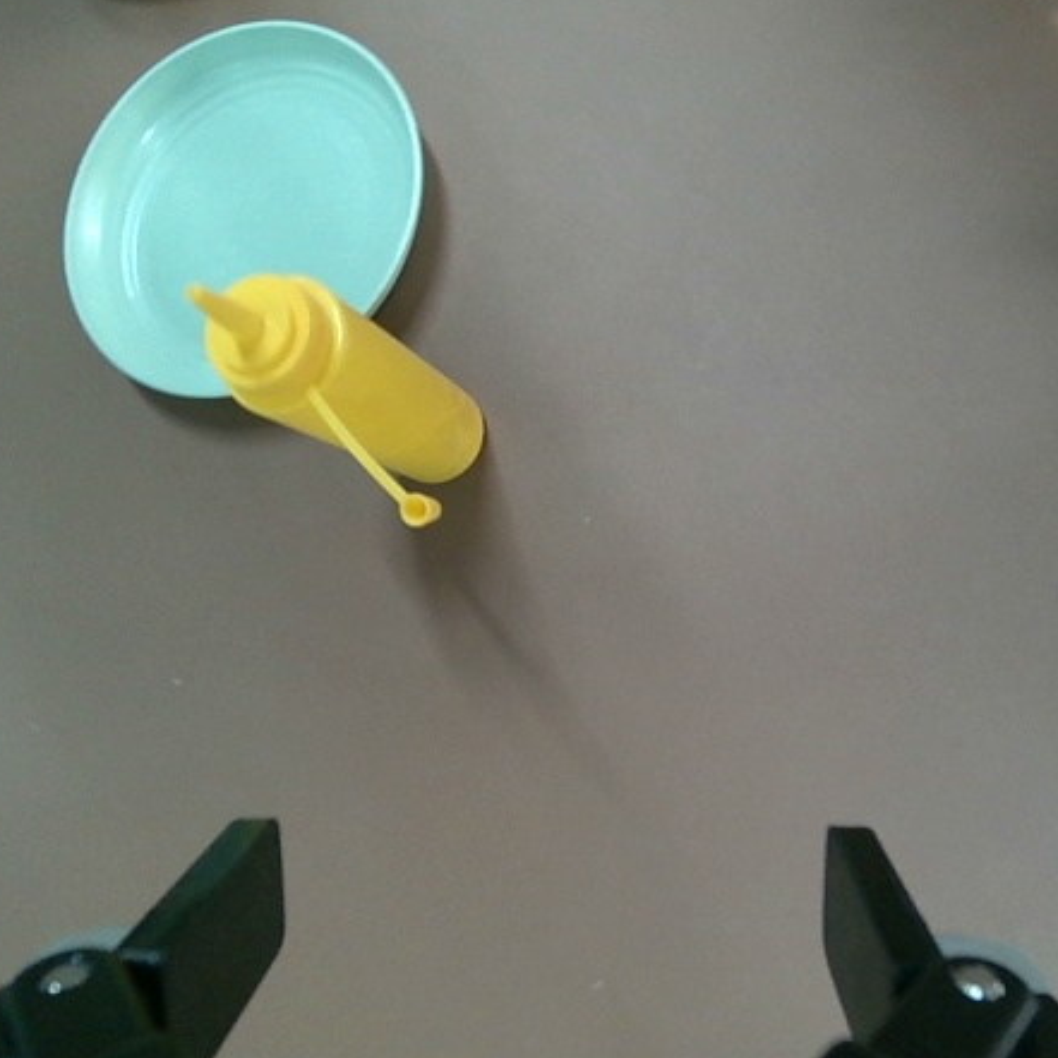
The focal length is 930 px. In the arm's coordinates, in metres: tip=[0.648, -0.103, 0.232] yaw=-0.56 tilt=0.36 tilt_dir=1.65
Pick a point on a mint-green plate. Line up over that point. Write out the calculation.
Mint-green plate: at (262, 149)
Spot straight below the gripper: (715, 740)
Offset right in the picture: about -0.225 m
Offset up in the picture: about 0.298 m
Picture right, in the arm's axes = (cos(yaw), sin(yaw)) = (cos(-0.56), sin(-0.56)) = (0.847, -0.531)
Picture up, in the arm's axes = (-sin(yaw), cos(yaw)) = (0.531, 0.847)
Move = offset right * picture right + offset up * picture up = -0.225 * (0.847, -0.531) + 0.298 * (0.531, 0.847) = (-0.032, 0.372) m
New position = tip + move = (0.648, -0.103) + (-0.032, 0.372) = (0.616, 0.269) m
Distance to move = sqrt((-0.032)^2 + 0.372^2) = 0.373 m
Lined up already (within 0.02 m)? 0.373 >= 0.02, so no
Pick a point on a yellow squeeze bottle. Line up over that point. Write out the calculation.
Yellow squeeze bottle: at (305, 361)
Spot straight below the gripper: (715, 740)
Offset right in the picture: about -0.106 m
Offset up in the picture: about 0.126 m
Picture right, in the arm's axes = (cos(yaw), sin(yaw)) = (cos(-0.56), sin(-0.56)) = (0.847, -0.531)
Picture up, in the arm's axes = (-sin(yaw), cos(yaw)) = (0.531, 0.847)
Move = offset right * picture right + offset up * picture up = -0.106 * (0.847, -0.531) + 0.126 * (0.531, 0.847) = (-0.023, 0.163) m
New position = tip + move = (0.648, -0.103) + (-0.023, 0.163) = (0.625, 0.060) m
Distance to move = sqrt((-0.023)^2 + 0.163^2) = 0.165 m
Lined up already (within 0.02 m)? 0.165 >= 0.02, so no
